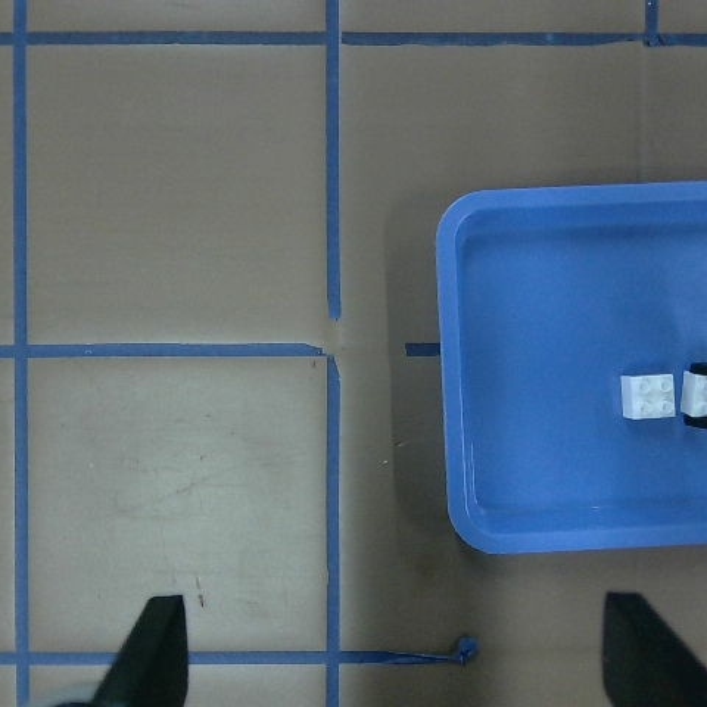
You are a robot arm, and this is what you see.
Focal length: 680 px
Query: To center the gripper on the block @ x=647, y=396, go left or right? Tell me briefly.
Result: Right.
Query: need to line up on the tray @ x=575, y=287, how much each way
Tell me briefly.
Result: The move is 6.4 inches to the right and 2.7 inches up.
